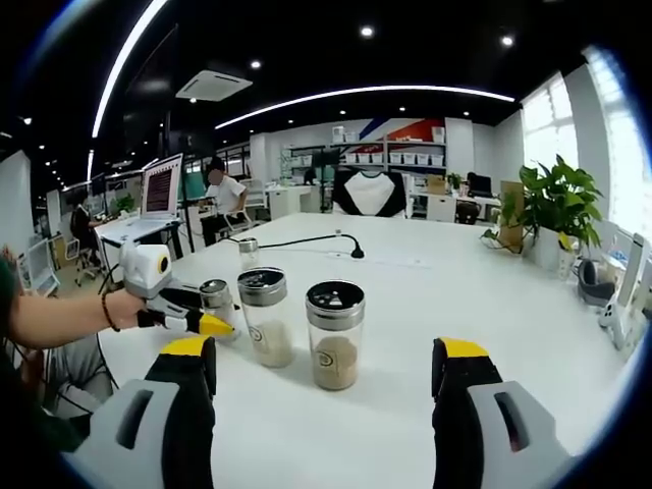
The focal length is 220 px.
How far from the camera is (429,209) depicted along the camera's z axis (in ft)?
8.08

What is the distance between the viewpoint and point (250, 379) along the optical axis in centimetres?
21.4

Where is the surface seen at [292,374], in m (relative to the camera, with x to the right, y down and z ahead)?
(-0.038, 0.160, 0.228)

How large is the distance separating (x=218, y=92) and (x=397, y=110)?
4.03m

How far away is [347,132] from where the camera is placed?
4964 millimetres

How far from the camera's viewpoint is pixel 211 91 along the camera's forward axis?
2.31 m

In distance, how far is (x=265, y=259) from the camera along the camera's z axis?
0.60 meters

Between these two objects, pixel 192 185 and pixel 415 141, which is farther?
pixel 415 141

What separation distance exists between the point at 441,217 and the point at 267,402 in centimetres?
277.6

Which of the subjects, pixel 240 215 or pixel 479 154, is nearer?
pixel 240 215

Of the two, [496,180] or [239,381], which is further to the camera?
[496,180]

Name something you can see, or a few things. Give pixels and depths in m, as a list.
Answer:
- brown-filled jar (335, 335): 0.174 m

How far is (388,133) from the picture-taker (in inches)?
182.71

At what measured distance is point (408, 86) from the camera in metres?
2.64

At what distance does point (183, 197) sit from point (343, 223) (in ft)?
5.04

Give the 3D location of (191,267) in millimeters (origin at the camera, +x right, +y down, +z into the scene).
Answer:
(-388, 68, 541)

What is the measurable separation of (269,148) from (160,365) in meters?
6.48

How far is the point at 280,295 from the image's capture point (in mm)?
216
